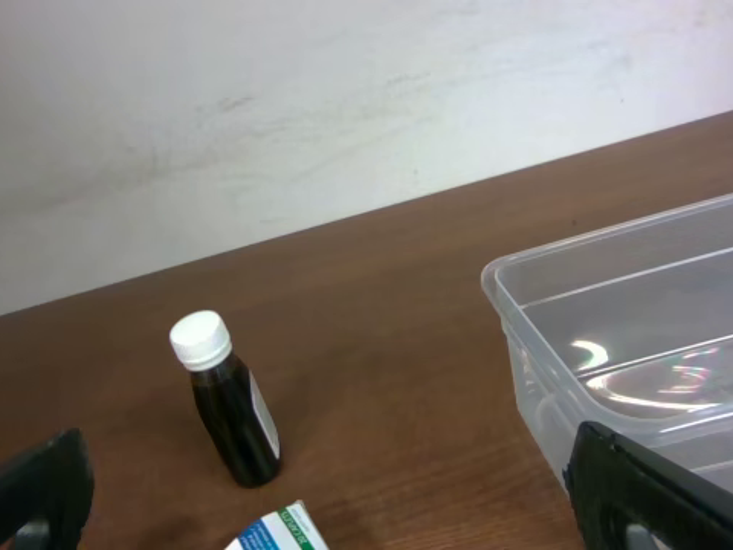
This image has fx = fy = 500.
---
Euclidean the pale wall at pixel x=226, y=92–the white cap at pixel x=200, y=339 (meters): 0.37
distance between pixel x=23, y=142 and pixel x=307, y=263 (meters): 0.34
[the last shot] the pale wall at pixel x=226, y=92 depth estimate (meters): 0.54
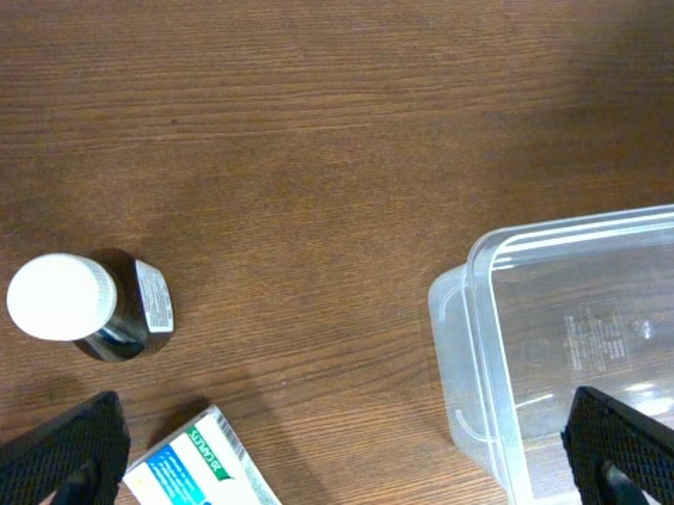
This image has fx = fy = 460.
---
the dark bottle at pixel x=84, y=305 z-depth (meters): 0.16
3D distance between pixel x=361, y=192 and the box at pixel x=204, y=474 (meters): 0.18
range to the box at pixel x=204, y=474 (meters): 0.22
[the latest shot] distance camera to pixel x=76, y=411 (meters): 0.08
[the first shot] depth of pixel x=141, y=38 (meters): 0.50
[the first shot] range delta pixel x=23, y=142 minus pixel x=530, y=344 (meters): 0.31
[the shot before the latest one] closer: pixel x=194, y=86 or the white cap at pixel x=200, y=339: white cap at pixel x=200, y=339
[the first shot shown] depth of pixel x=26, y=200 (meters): 0.55
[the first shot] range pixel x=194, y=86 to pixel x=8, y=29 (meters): 0.19
